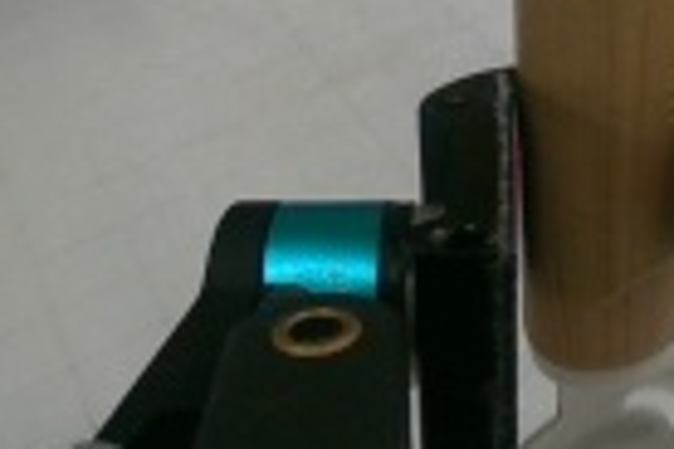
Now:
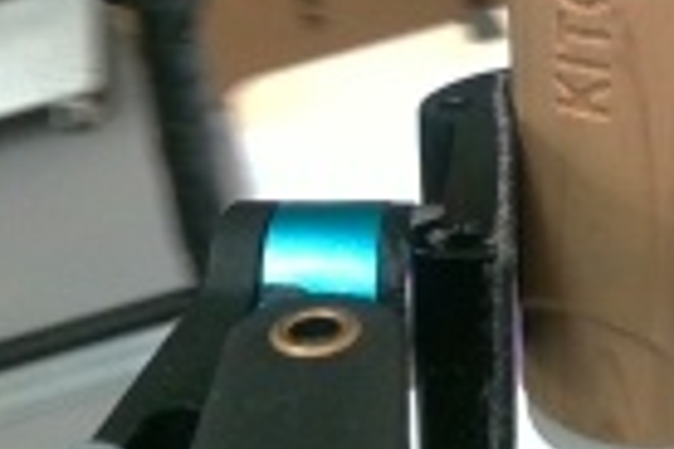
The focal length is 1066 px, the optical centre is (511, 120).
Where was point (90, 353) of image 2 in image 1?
out of view
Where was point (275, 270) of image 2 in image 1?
on the gripper
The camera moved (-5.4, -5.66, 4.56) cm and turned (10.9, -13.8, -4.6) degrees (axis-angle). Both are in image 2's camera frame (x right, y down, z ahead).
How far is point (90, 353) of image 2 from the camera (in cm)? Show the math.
Same point in image 1: out of view, so can't triangulate
Depth by eye ≈ 143.9 cm
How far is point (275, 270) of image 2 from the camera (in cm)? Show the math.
Same point in image 1: it moves with the camera, so can't triangulate
Depth by eye ≈ 8.2 cm
